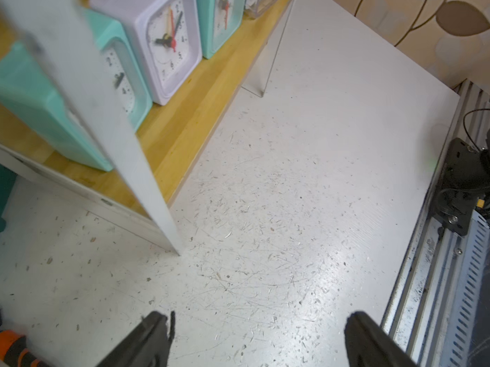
planar gripper move to the teal clock near (17, 82) (centimetres; count left and down as positive): [+10.4, -8.2]
the teal clock near (17, 82) offset from the jaw tips along pointing direction (centimetres): 4.7
